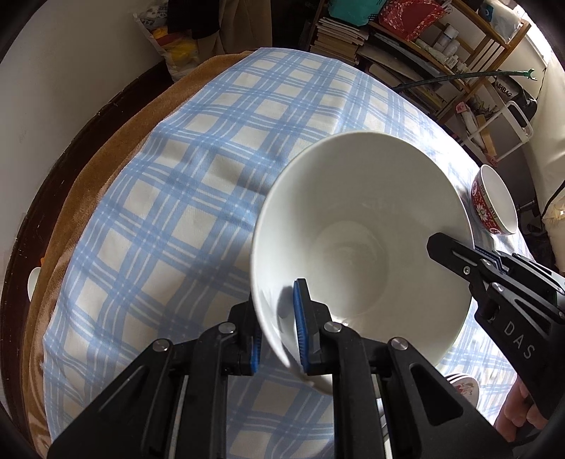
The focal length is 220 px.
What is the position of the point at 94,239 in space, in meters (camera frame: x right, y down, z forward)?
(-0.166, 0.008, 0.143)

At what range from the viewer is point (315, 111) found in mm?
215

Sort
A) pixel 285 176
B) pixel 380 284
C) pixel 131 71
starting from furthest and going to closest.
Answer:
pixel 131 71 → pixel 380 284 → pixel 285 176

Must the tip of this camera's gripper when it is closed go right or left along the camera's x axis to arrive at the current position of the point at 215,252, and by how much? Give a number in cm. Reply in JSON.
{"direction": "left", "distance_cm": 4.7}

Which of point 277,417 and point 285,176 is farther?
point 277,417

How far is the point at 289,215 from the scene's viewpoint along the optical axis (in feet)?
0.34

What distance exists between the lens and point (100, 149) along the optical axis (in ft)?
0.78

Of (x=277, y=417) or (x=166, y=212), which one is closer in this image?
(x=277, y=417)

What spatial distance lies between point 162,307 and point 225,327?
0.287ft

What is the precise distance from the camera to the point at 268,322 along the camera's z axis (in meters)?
0.08

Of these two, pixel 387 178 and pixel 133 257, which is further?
pixel 133 257

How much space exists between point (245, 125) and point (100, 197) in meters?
0.17

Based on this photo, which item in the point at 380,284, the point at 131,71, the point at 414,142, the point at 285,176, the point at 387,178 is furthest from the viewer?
the point at 131,71

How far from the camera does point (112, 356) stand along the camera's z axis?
11.4cm

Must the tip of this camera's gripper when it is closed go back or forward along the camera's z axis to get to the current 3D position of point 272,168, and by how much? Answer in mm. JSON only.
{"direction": "forward", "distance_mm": 47}

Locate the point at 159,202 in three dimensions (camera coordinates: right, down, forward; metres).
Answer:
(-0.100, -0.023, 0.163)

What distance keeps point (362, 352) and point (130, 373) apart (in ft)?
0.26

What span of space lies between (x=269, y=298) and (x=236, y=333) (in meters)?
0.02

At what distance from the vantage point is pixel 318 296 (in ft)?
0.44

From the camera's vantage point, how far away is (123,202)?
15.7cm

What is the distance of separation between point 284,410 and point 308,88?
339 millimetres

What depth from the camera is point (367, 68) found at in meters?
0.67

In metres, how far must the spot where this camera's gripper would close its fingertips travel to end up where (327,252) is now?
0.04

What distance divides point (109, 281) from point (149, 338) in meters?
0.06

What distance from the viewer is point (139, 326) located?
0.13 metres

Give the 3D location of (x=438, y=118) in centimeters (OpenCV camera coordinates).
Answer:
(73.0, -51.2, 70.2)

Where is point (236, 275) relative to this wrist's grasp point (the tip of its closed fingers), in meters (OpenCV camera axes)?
(-0.030, -0.003, 0.019)
